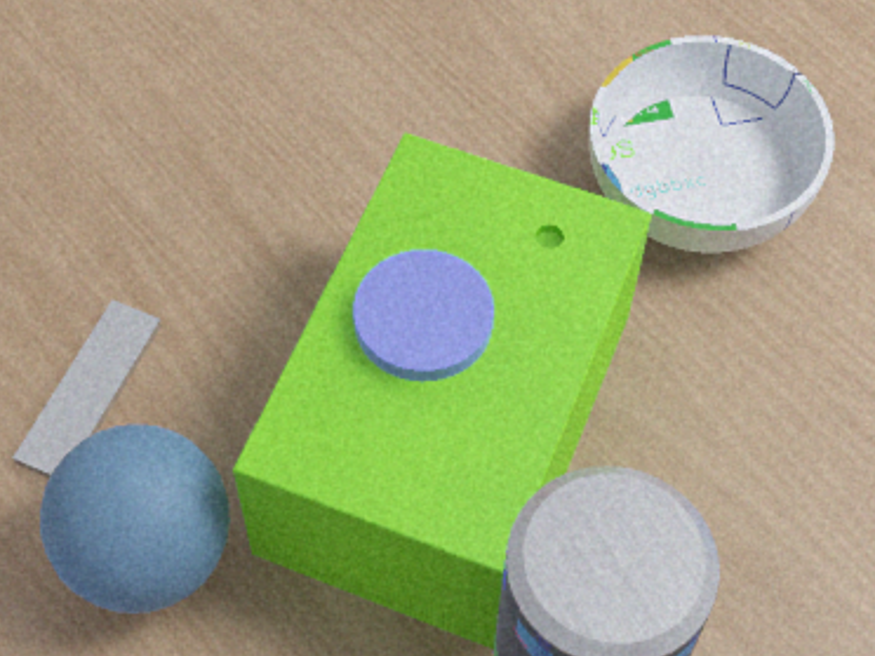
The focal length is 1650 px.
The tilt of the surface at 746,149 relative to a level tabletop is 0 deg.
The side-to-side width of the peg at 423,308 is 4.4 centimetres.
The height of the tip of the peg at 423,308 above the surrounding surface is 0.7 centimetres.
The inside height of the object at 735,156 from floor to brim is 2.4 centimetres.
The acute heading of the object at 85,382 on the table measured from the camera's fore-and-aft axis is 23 deg.
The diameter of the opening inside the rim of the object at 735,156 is 8.2 centimetres.
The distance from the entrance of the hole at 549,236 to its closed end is 0.4 centimetres.
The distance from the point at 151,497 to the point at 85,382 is 9.4 centimetres.
